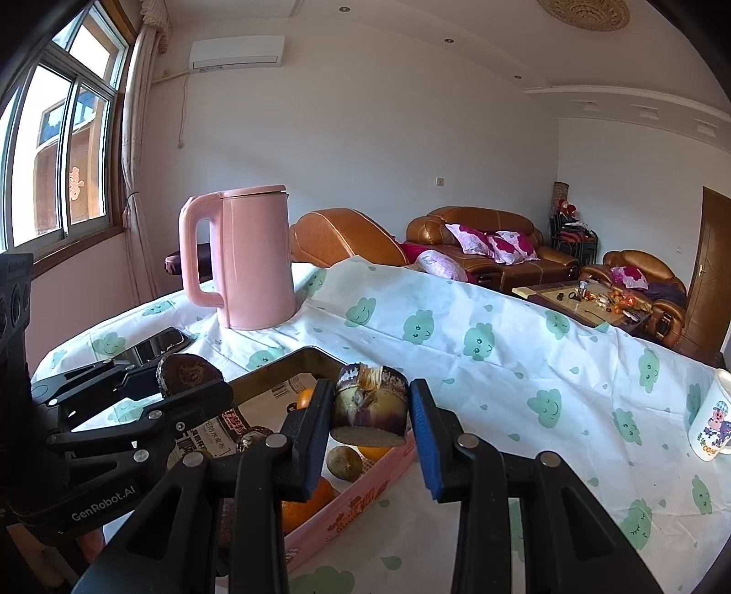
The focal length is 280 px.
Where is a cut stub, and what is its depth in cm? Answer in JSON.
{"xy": [371, 395], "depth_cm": 10.6}
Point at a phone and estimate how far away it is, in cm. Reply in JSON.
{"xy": [168, 341], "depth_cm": 34.2}
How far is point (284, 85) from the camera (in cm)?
172.4
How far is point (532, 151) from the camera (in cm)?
303.2
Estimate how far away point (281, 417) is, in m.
0.25
